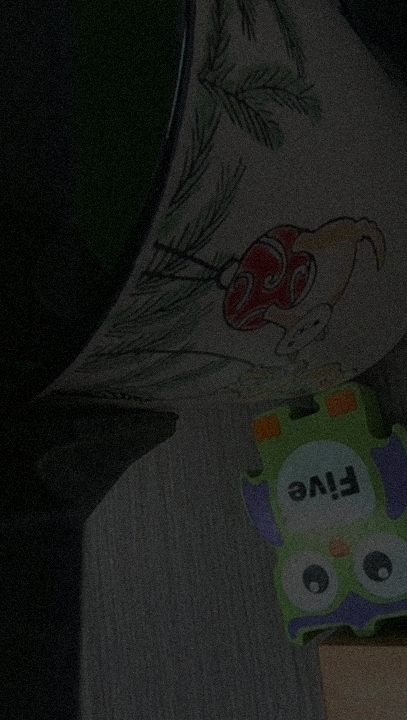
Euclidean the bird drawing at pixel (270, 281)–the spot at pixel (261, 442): 9.0 cm
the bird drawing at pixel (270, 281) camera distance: 9.9 cm
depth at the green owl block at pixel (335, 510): 16.4 cm
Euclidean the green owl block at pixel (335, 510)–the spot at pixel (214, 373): 7.5 cm
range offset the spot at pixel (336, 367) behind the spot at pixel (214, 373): 3.9 cm
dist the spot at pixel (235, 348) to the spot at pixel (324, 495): 7.8 cm
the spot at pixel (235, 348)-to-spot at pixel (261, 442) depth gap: 7.2 cm
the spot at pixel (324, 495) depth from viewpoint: 16.6 cm
